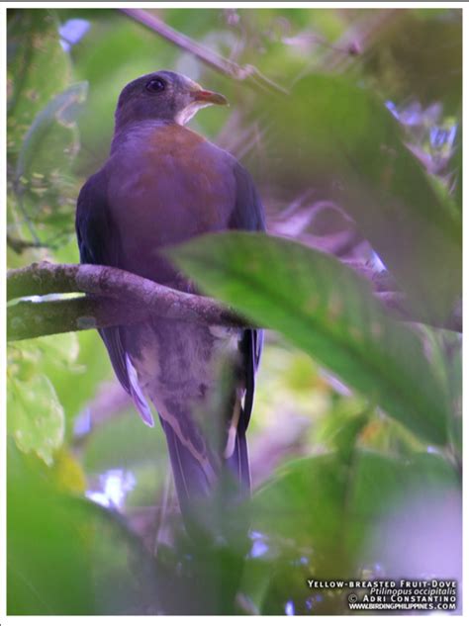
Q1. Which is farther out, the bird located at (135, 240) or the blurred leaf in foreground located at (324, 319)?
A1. bird

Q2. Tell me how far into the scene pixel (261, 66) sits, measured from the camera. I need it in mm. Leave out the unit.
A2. 730

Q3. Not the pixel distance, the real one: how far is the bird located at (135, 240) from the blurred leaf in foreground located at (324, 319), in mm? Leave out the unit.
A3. 244

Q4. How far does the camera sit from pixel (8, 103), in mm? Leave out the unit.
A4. 728

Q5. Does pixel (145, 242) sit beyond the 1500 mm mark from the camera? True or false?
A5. False.

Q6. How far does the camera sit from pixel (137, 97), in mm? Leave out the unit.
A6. 749

